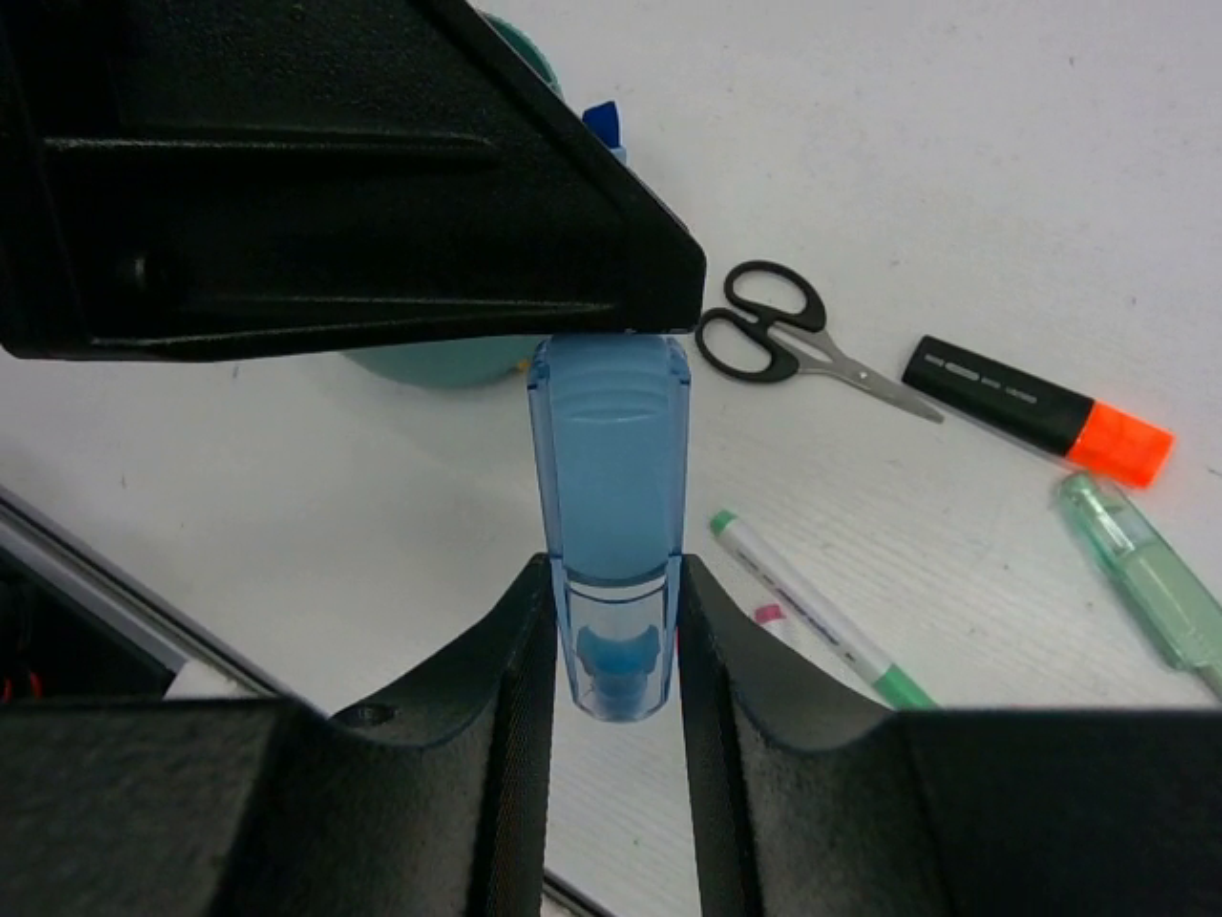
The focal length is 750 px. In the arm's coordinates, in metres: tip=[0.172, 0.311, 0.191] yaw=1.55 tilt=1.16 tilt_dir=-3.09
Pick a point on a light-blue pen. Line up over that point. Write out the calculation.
Light-blue pen: at (606, 459)
Going straight down, the gripper lands at: (618, 560)
Gap right in the picture ≈ 0.005 m
Gap up in the picture ≈ 0.012 m
Picture right, in the arm's axes = (cos(yaw), sin(yaw)) = (cos(1.55), sin(1.55)) = (0.021, 1.000)
Picture up, in the arm's axes = (-sin(yaw), cos(yaw)) = (-1.000, 0.021)
Move = gap right × picture right + gap up × picture up = 0.005 × (0.021, 1.000) + 0.012 × (-1.000, 0.021) = (-0.012, 0.005) m
New position = tip + move = (0.172, 0.311) + (-0.012, 0.005) = (0.160, 0.316) m
Length of the move = √((-0.012)² + 0.005²) = 0.013 m
Lined up before the move (within 0.02 m)? 0.013 < 0.02, so yes
